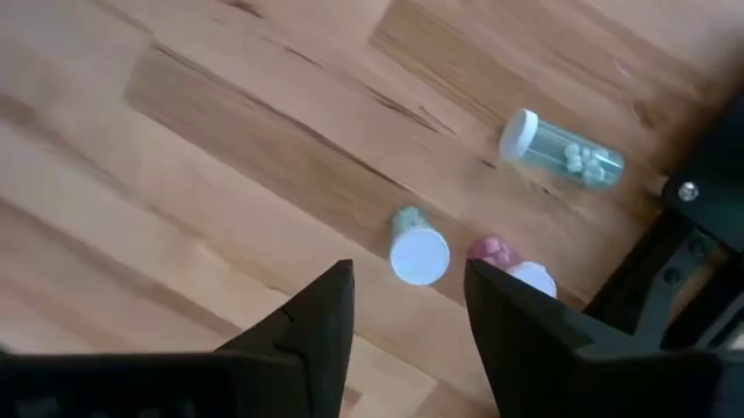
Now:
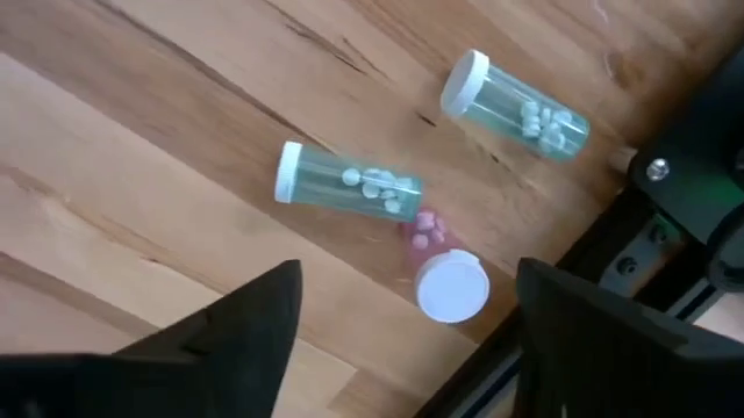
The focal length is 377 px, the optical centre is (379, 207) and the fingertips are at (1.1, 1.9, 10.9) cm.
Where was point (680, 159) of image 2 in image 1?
[707, 182]
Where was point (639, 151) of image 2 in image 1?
[670, 177]
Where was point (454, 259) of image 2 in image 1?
[526, 268]
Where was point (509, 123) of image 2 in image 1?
[557, 162]
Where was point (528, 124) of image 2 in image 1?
[572, 162]
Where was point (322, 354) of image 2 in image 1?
[407, 367]
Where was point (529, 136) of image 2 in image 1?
[574, 171]
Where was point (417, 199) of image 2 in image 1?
[484, 228]
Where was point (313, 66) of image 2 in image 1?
[398, 129]
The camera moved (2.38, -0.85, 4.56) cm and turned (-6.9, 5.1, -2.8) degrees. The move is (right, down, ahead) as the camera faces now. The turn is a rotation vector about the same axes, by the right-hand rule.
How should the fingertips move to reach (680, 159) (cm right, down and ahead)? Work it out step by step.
In image 1: (707, 182)
Lens distortion: small
Without the rotation = (707, 182) rotated by (6.9, -5.1, 2.8) degrees = (657, 154)
Disparity in x = 657 − 680 = -23 px
Pixels from centre = 657 − 379 = 278 px
Depth = (focal length × move right − pixels from centre × move ahead) / disparity = (377 × 2.38 − 278 × 4.56) / (-23) = (897.26 − 1267.68) / (-23) = -370.42 / (-23) = 16.1 cm
Right of the camera ≈ 13.0 cm
Down from the camera ≈ -2.1 cm
Offset = (right, down, depth) − fingertips = (13.0, -2.1, 16.1) − (1.1, 1.9, 10.9) = (11.9, -4.0, 5.2) cm
Between the fingers? no
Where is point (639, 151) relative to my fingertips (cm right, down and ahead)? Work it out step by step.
In image 1: (670, 177)
Lens distortion: small
Without the rotation = (670, 177) rotated by (6.9, -5.1, 2.8) degrees = (625, 147)
Disparity in x = 625 − 639 = -14 px
Pixels from centre = 625 − 379 = 246 px
Depth = (focal length × move right − pixels from centre × move ahead) / disparity = (377 × 2.38 − 246 × 4.56) / (-14) = (897.26 − 1121.76) / (-14) = -224.5 / (-14) = 16.0 cm
Right of the camera = (x − centre x) × depth / focal length = (639 − 379) × 16.0 / 377 = 11.0 cm
Down from the camera = (y − centre y) × depth / focal length = (151 − 207) × 16.0 / 377 = -2.4 cm
Offset = (right, down, depth) − fingertips = (11.0, -2.4, 16.0) − (1.1, 1.9, 10.9) = (9.9, -4.3, 5.1) cm
Between the fingers? no
